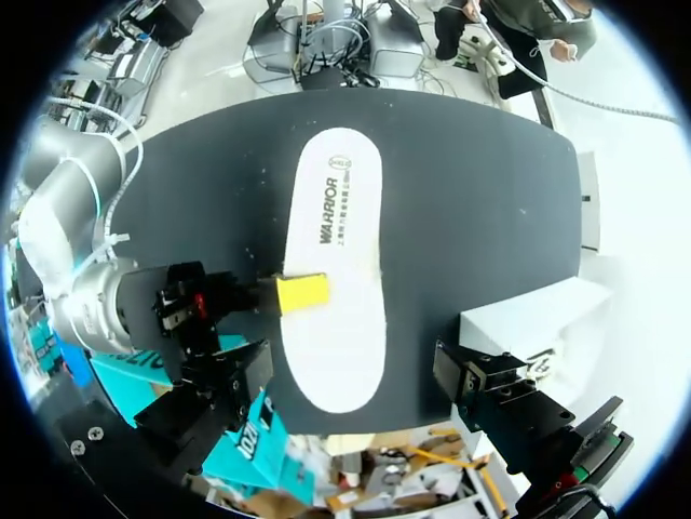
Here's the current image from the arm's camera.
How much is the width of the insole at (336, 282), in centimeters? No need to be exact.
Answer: about 7 cm
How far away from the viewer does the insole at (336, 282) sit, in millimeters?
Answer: about 170 mm
